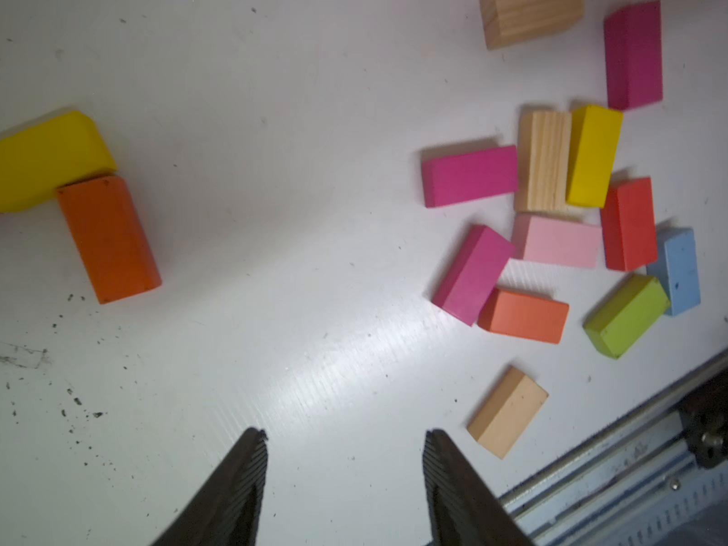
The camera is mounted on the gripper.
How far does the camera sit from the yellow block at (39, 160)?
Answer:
Depth: 143 millimeters.
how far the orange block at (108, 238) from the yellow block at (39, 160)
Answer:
I get 46 millimeters.
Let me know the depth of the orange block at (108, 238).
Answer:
154 millimeters.
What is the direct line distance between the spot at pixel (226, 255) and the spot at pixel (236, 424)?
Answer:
106 millimeters or so.
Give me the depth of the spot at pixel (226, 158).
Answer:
It's about 175 millimeters away.
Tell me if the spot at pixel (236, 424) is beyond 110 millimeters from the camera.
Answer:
Yes.
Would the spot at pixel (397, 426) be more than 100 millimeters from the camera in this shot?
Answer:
Yes.
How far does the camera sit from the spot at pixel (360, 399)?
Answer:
The depth is 218 millimeters.
